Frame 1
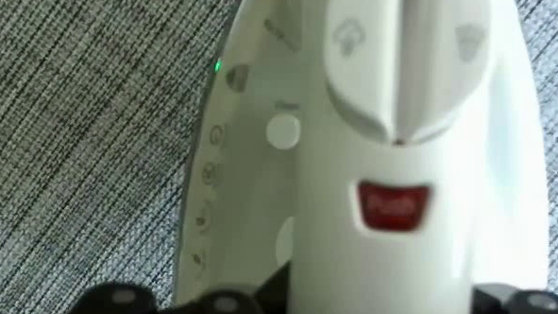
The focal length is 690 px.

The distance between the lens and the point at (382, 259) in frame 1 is 0.128m.
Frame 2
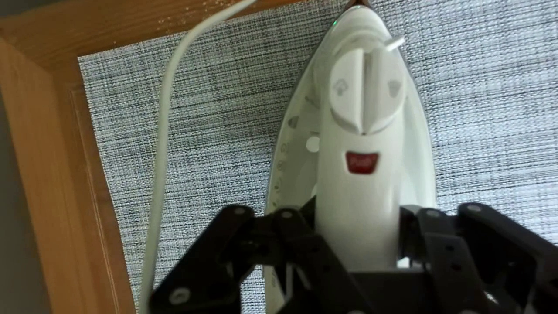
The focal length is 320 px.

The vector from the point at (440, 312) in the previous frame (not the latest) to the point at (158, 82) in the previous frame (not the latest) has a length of 0.182m.
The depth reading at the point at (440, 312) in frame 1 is 0.126m.
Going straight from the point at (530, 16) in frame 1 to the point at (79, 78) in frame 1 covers 0.178m.
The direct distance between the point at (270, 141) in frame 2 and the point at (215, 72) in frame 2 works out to 0.078m.
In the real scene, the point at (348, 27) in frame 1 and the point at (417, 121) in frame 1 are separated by 0.022m, point to point.
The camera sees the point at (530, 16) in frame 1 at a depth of 0.277m.
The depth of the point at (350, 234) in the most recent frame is 0.104m.
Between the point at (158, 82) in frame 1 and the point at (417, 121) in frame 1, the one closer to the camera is the point at (417, 121) in frame 1.
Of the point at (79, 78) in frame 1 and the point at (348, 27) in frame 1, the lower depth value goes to the point at (348, 27) in frame 1.
